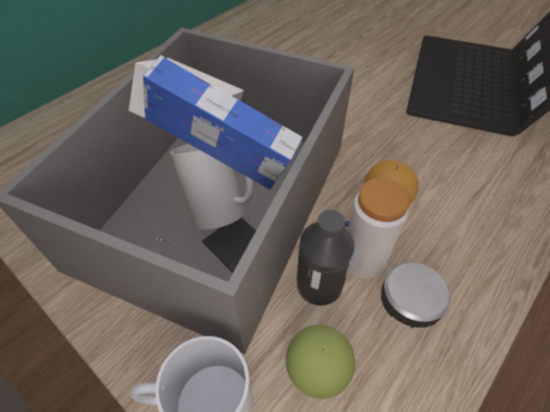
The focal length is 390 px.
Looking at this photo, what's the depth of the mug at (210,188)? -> Approx. 542mm
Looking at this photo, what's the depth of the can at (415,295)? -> Approx. 509mm
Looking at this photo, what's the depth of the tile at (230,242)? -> Approx. 591mm
